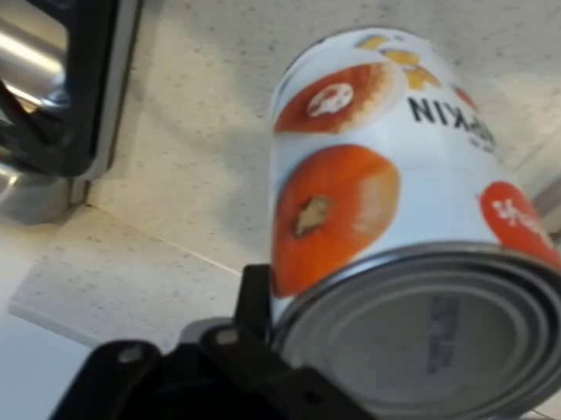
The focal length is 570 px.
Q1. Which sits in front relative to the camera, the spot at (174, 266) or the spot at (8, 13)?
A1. The spot at (8, 13)

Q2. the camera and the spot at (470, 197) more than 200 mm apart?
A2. No

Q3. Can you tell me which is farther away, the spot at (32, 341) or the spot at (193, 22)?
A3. The spot at (32, 341)

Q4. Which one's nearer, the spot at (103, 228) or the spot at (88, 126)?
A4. The spot at (88, 126)

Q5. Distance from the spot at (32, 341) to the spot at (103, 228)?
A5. ~100 mm

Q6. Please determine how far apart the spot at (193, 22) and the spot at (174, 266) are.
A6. ~198 mm

